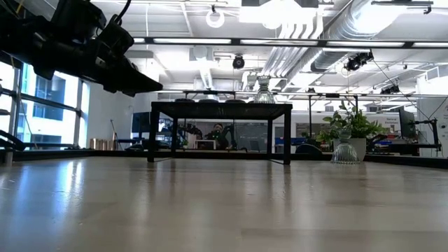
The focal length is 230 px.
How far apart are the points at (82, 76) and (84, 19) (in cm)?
15.2
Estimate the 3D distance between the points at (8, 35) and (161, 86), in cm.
24.8
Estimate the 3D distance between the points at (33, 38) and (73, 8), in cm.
8.2
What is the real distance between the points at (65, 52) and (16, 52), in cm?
7.6
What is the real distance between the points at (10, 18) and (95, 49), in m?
0.19
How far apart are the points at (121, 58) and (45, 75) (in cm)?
15.3
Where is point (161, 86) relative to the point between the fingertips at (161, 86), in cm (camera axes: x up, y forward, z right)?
-0.1, -0.4, 0.1
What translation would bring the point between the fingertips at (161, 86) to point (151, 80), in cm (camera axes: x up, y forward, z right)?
0.8, -0.9, -1.5
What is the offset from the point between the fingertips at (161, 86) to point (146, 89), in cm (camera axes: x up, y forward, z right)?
-0.7, -0.4, -2.5
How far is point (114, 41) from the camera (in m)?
0.39
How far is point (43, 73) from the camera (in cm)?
40.0
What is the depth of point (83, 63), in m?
0.32
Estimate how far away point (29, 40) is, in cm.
38.2
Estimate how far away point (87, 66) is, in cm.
32.1
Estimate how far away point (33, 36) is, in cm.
38.3
